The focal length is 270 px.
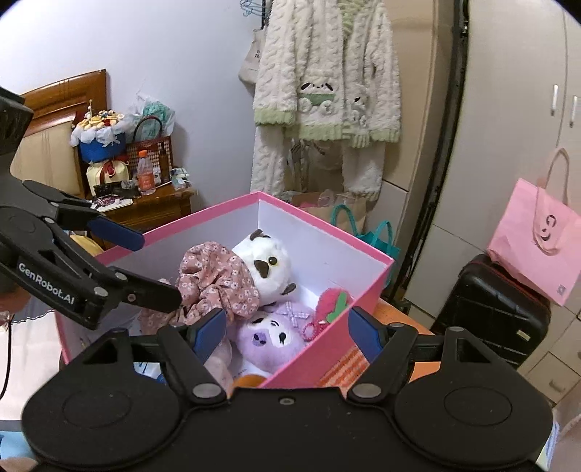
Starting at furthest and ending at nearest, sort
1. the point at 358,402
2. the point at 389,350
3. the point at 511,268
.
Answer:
1. the point at 511,268
2. the point at 389,350
3. the point at 358,402

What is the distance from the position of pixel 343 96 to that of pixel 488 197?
0.570 meters

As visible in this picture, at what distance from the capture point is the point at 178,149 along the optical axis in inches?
46.64

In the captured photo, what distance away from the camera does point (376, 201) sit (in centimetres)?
117.5

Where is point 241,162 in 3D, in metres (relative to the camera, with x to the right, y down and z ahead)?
(-0.243, -0.493, 1.408)

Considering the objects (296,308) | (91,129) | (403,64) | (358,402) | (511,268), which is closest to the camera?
(358,402)

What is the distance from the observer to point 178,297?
16.3 cm

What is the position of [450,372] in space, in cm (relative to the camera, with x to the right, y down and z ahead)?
(4.4, 3.2, 5.8)

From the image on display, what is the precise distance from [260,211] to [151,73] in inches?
42.06

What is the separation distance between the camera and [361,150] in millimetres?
1005

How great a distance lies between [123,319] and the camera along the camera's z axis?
0.262m

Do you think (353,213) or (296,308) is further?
(353,213)

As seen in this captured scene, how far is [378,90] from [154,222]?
95.8 centimetres

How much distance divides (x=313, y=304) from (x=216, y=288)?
14.5 centimetres

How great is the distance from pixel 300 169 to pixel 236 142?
14.49 inches

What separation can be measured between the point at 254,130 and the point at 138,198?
74.7cm

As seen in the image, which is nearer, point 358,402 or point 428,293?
point 358,402

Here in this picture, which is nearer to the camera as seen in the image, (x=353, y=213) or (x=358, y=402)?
(x=358, y=402)

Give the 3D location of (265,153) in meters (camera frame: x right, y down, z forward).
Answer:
(-0.068, -0.325, 0.840)

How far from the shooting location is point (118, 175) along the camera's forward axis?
88.7cm

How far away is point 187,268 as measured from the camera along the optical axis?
0.809 ft

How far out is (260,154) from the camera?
84.9cm

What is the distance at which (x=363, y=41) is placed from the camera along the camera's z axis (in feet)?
2.253
